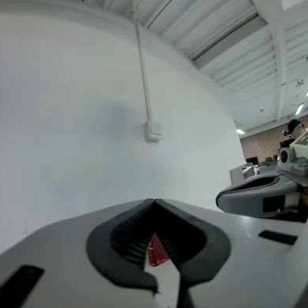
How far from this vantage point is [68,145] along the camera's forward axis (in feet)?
1.103

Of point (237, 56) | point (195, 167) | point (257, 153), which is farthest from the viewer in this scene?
point (257, 153)

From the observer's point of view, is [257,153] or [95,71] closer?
[95,71]

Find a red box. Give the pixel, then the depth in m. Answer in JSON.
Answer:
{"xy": [157, 252], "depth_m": 0.389}

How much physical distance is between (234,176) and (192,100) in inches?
34.90

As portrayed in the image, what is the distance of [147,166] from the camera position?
1.719ft

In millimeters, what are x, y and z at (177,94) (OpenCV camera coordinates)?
(180, -444, 802)

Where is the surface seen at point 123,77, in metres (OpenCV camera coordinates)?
(-0.155, -0.390, 0.522)

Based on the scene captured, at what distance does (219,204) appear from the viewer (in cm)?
15.3

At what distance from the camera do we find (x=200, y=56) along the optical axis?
1.185m

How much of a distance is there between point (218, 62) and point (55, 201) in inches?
77.23

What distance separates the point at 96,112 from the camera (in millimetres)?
413

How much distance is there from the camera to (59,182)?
303mm

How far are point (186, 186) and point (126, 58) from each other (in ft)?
2.716

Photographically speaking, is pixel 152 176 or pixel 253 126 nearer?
pixel 152 176

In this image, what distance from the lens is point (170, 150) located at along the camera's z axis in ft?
2.062

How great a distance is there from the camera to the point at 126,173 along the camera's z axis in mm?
453

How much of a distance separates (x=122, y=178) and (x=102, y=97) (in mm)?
345
